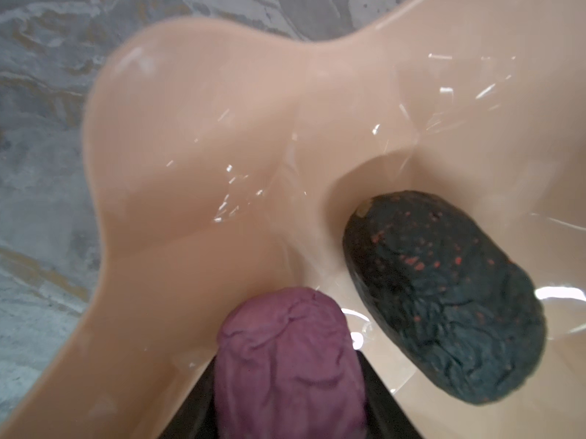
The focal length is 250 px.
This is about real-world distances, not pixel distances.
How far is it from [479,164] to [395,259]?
0.159 feet

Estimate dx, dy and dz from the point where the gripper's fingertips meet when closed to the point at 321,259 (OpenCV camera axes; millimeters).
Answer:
(16, -36, 19)

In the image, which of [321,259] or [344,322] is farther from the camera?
[321,259]

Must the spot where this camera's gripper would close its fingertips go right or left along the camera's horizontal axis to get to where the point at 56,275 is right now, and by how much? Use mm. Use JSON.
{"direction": "left", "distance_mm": 100}

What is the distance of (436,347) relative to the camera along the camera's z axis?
85 mm

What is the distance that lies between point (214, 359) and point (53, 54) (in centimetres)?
12.5

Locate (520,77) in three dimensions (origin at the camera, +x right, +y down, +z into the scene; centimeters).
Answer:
(7.7, -4.4, 8.6)

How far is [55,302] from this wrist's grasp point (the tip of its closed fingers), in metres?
0.104

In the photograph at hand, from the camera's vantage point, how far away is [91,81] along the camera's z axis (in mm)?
99

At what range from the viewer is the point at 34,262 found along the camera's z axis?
0.334ft

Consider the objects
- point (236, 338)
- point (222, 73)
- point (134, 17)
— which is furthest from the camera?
point (134, 17)

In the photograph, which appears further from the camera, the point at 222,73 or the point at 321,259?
the point at 321,259

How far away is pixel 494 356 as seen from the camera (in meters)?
0.083

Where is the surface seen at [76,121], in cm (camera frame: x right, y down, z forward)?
(-8.8, -3.7, 9.9)

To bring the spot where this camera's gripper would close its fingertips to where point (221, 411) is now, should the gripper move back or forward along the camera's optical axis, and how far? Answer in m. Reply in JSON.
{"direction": "back", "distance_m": 0.026}

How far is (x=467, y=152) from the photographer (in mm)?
92

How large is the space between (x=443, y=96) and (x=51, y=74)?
0.147 metres

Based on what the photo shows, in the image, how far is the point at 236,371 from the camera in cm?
6.9

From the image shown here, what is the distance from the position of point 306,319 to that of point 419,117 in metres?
0.076

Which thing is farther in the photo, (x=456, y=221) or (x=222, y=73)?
(x=456, y=221)

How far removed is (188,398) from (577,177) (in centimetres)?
15.0

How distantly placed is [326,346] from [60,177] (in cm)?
12.1

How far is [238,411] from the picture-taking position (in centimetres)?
6.4

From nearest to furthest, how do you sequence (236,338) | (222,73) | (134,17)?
(222,73) < (236,338) < (134,17)

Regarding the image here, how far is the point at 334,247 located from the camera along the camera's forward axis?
0.362 feet

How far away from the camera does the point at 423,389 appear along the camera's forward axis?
5.58 inches

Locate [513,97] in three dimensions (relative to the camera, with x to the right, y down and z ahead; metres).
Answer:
(0.076, -0.039, 0.088)
